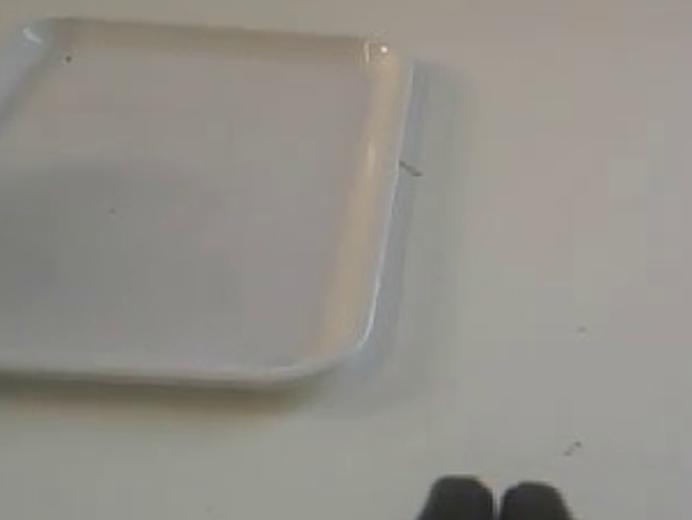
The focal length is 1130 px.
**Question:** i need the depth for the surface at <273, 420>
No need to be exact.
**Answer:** Looks like 0.35m.

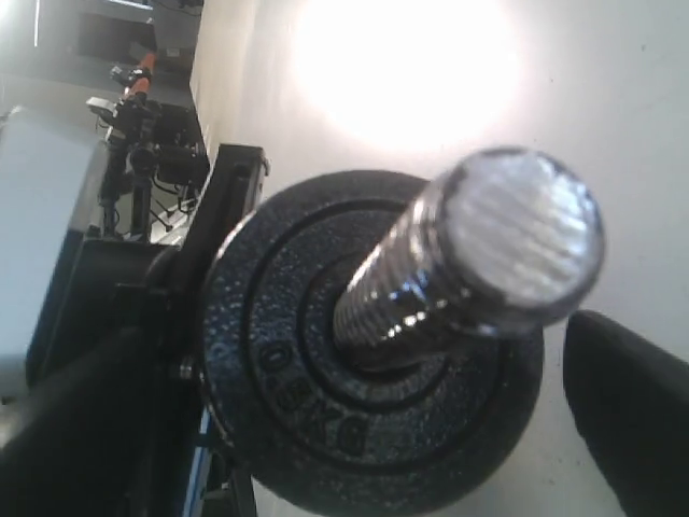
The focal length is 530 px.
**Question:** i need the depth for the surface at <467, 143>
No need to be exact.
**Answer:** Looks like 0.24m.

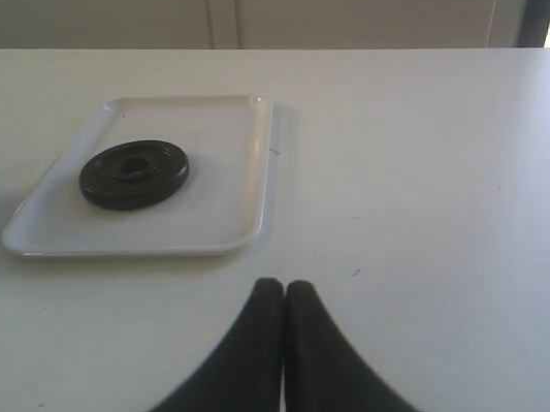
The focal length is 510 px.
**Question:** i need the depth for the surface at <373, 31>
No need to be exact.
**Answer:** Looks like 0.77m.

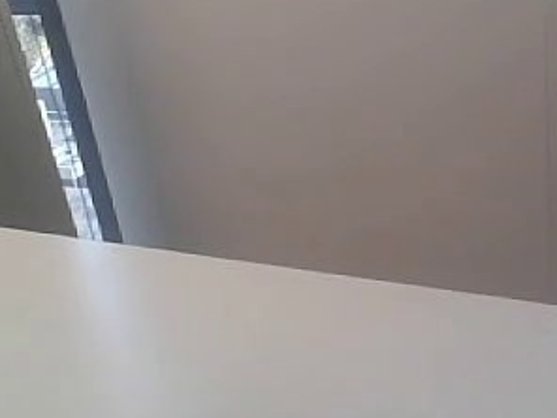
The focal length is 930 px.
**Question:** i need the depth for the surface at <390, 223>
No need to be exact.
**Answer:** Looks like 1.29m.

